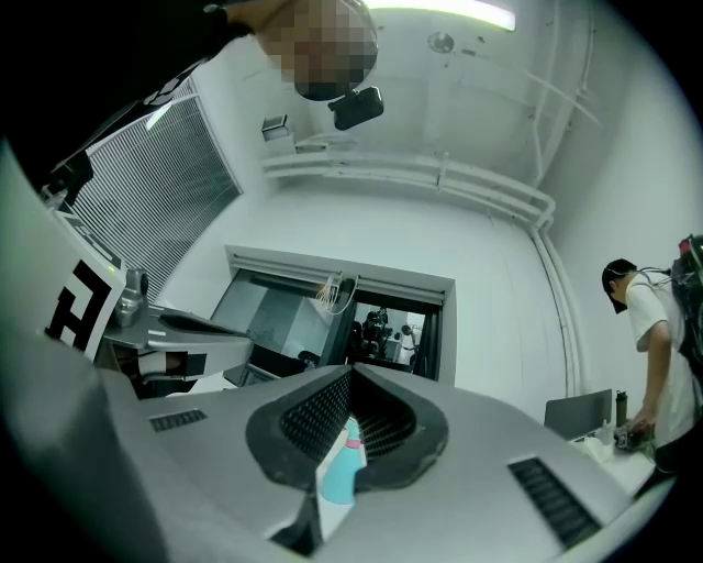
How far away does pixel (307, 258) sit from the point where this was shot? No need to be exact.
133 cm.
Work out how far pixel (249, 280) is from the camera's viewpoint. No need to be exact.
179 cm.
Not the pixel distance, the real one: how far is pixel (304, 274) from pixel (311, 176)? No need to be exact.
153 cm.
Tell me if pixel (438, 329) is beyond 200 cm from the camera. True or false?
False.
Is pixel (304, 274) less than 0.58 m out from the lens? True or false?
False.
